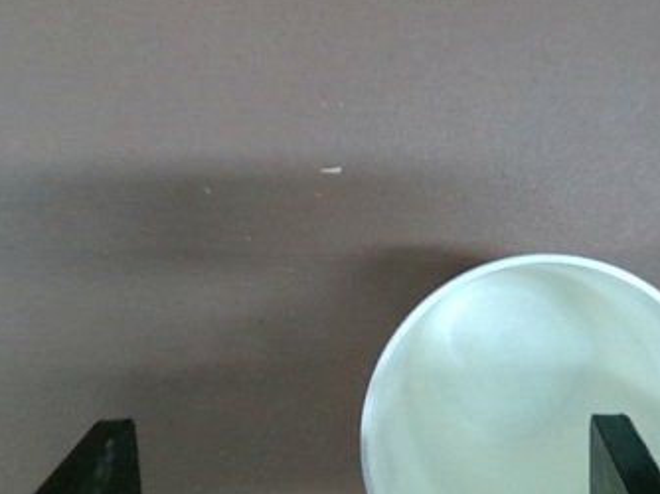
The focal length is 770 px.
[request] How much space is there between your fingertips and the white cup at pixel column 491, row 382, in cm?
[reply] Roughly 6.9 cm.
